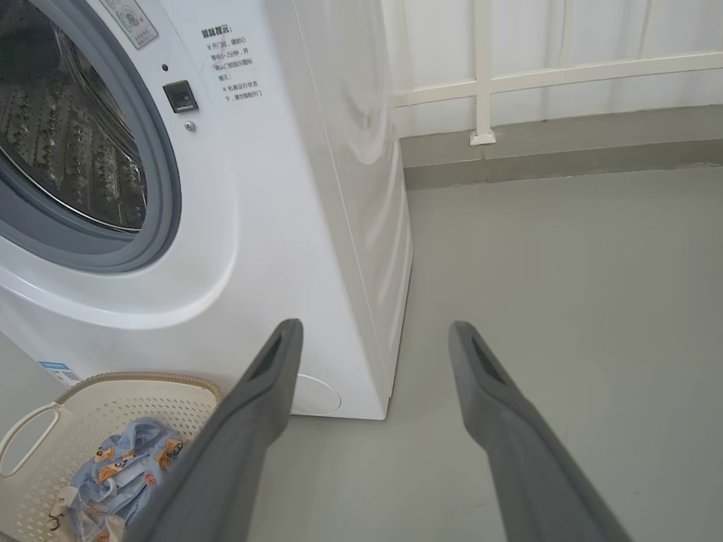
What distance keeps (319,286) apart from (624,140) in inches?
35.29

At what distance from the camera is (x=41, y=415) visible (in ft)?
1.62

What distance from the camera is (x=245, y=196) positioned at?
0.30 m

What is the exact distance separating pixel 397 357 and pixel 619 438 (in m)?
0.31

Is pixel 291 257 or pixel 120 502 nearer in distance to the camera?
pixel 291 257

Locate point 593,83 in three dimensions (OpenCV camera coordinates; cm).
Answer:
(59.9, -48.4, 92.4)

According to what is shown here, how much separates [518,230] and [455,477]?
1.744ft

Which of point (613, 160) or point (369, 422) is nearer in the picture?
point (369, 422)

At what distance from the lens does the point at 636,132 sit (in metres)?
0.88

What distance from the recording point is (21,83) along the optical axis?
0.45 meters

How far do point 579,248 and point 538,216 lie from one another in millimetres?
137

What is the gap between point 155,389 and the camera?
509mm

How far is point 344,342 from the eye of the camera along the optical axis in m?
0.40

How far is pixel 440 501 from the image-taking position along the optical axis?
0.43 metres

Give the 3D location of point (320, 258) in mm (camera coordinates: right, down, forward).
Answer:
(-36, -11, 332)

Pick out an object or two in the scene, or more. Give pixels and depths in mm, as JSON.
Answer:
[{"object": "white railing", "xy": [559, 75], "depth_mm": 884}]

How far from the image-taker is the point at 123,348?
1.645 ft

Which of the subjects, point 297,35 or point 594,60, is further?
point 594,60
